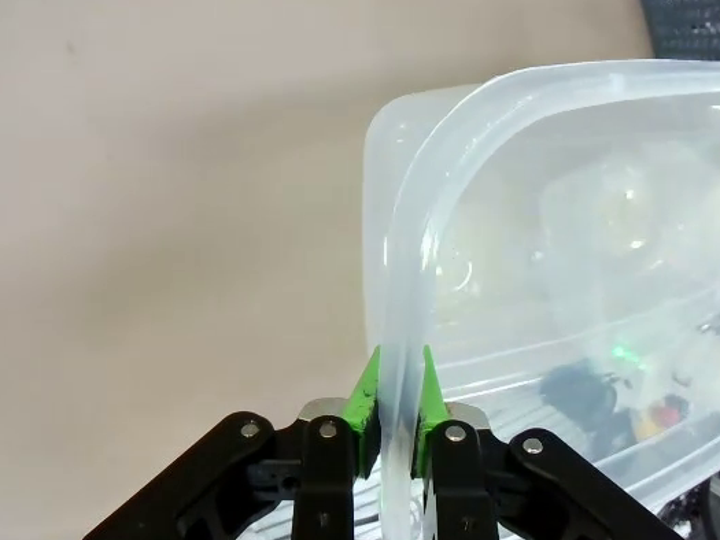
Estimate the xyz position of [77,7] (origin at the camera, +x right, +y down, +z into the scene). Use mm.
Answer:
(-211, -193, 291)

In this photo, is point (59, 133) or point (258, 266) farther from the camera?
point (258, 266)

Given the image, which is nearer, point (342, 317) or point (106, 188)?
point (106, 188)

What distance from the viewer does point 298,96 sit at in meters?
0.37

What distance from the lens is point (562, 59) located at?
17.29 inches

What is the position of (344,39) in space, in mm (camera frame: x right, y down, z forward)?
(-13, -184, 367)

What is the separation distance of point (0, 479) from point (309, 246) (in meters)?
0.38

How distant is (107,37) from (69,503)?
0.42 meters

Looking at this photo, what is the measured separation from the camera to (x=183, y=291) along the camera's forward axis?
0.38 m

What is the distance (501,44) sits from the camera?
413 mm

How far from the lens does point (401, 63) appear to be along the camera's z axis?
1.273ft

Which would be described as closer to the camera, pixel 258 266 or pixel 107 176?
pixel 107 176

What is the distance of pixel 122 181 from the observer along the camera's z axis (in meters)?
0.34

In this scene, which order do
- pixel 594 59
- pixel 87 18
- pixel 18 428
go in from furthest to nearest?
pixel 594 59, pixel 18 428, pixel 87 18

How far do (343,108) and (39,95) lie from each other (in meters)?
0.24

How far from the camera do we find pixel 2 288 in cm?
32.7

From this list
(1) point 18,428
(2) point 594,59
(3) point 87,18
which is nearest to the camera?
(3) point 87,18

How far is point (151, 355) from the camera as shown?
38.6 cm

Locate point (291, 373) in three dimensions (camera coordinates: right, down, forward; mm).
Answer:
(-61, 92, 433)

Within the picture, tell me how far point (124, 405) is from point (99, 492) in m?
0.11

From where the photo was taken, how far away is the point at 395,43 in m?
0.38

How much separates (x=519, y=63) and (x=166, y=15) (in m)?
0.31

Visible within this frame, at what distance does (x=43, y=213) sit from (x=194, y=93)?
148mm
